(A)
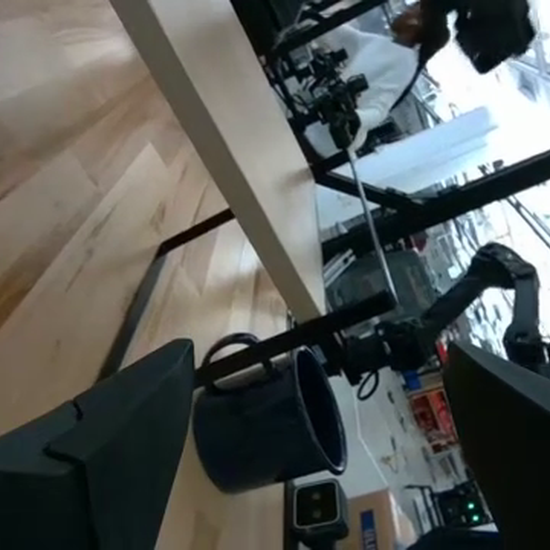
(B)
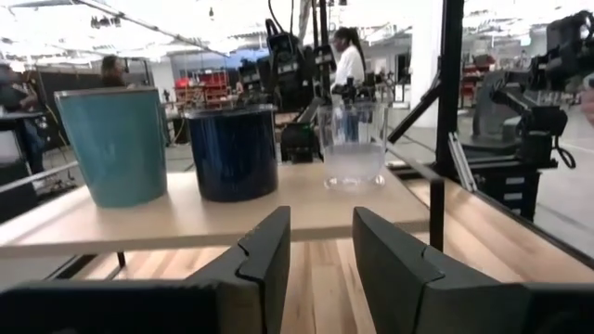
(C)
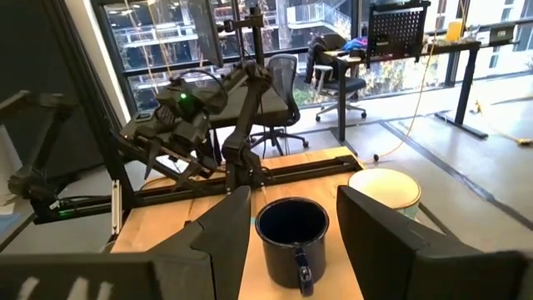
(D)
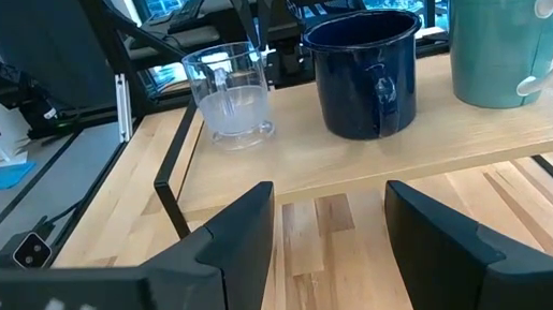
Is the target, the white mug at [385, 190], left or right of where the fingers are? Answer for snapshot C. Right
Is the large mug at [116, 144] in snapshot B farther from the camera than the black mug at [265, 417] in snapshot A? No
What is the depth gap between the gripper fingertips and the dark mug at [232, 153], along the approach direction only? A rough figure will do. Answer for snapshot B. About 17 centimeters
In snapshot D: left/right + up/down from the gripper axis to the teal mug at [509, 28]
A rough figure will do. 15 centimeters right and 4 centimeters up
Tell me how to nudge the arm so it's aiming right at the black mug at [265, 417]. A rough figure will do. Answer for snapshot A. 2 centimeters left and 16 centimeters down
